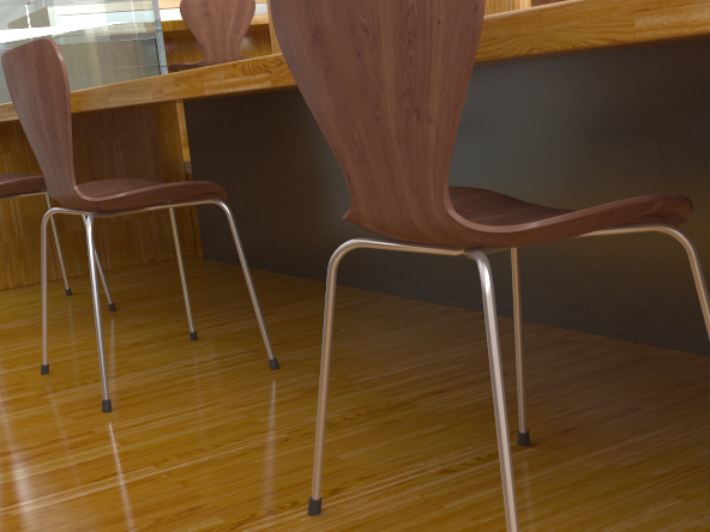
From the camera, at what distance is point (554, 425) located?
165 centimetres

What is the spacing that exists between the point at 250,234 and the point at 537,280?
4.48 feet

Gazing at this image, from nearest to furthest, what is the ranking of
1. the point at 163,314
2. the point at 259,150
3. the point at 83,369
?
1. the point at 83,369
2. the point at 163,314
3. the point at 259,150

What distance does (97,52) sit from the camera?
3.77 meters

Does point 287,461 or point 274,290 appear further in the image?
point 274,290

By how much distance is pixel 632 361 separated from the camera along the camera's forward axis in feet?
6.43

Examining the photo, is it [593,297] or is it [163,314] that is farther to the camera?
[163,314]

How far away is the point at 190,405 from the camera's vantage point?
1.96m

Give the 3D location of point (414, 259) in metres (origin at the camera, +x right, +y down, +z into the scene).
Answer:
(0.15, -0.02, 2.68)

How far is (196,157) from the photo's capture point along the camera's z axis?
12.1ft

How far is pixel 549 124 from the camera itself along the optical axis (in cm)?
218

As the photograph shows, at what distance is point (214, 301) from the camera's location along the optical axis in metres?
2.97

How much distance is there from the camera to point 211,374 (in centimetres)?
217

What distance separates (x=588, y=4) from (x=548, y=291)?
1.27 m

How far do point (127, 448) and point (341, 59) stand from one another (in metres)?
0.87

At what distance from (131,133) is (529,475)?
263 centimetres

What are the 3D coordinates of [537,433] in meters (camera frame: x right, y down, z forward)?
(0.28, 0.25, 1.62)

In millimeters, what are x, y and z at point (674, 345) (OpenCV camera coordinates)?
(595, 149, 2006)

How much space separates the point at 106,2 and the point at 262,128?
1412 millimetres

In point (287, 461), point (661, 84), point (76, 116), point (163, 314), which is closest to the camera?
point (287, 461)

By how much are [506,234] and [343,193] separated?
1.86m

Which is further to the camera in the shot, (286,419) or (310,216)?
(310,216)

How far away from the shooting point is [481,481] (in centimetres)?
145
